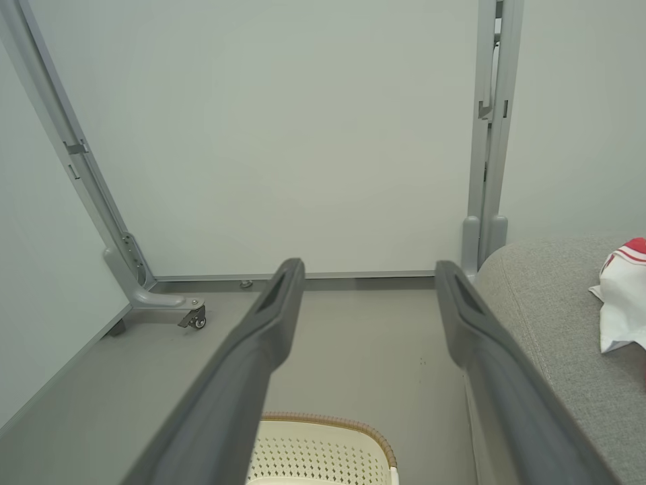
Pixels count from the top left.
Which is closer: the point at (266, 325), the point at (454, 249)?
point at (266, 325)
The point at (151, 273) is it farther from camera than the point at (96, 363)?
Yes
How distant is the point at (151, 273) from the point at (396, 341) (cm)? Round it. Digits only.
78
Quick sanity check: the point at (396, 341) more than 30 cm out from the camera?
Yes
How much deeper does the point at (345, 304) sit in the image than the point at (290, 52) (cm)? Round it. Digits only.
24
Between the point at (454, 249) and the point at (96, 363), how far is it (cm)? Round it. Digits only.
98
